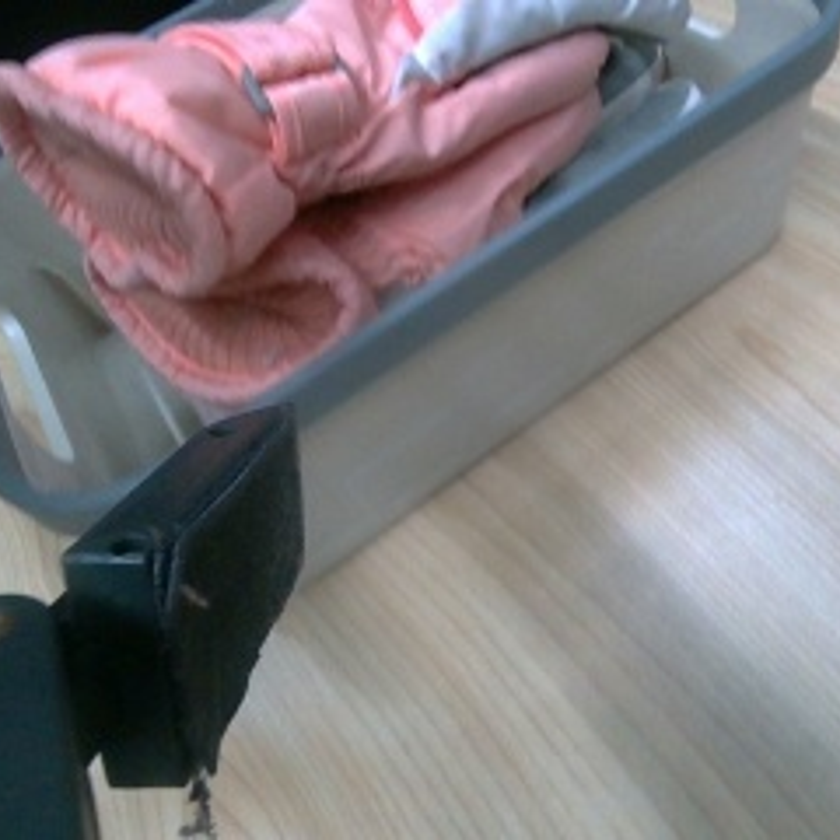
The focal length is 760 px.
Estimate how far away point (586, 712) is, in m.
0.205
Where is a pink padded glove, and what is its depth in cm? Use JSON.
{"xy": [176, 134], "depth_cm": 16.5}
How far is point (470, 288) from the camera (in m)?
0.183
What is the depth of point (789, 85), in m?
0.206
